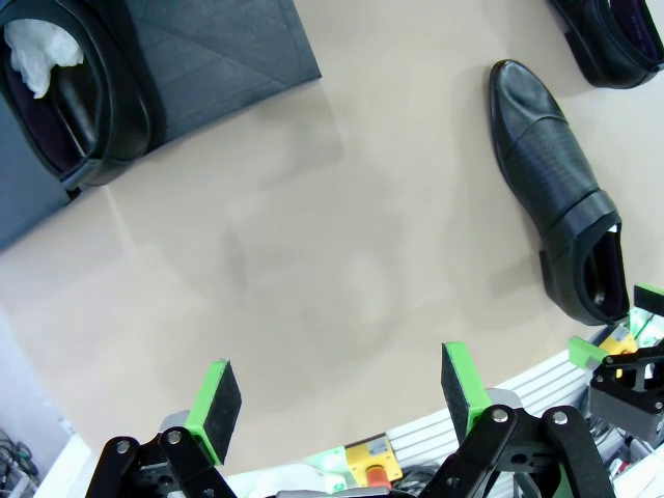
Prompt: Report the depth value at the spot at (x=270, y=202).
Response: 13.1 inches

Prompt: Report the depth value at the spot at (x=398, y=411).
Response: 16.0 inches

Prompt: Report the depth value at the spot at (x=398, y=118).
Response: 12.7 inches

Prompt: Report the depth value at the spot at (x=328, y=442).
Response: 16.2 inches

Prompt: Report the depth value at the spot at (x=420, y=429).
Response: 23.0 inches

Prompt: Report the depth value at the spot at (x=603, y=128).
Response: 13.2 inches

